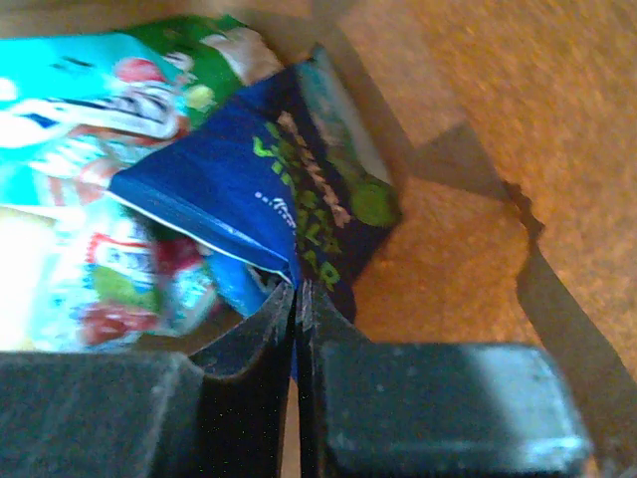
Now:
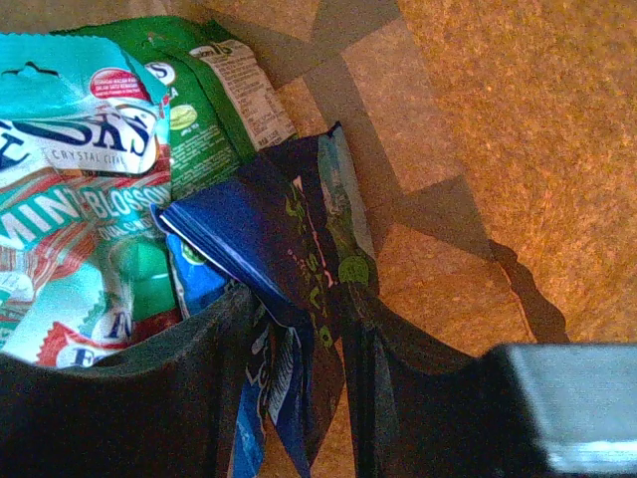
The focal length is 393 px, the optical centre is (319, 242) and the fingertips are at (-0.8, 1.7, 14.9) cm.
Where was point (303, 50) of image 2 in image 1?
[303, 24]
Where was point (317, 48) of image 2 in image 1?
[315, 20]
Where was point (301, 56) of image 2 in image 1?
[302, 30]
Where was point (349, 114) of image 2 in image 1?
[348, 69]
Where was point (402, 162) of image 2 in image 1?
[409, 117]
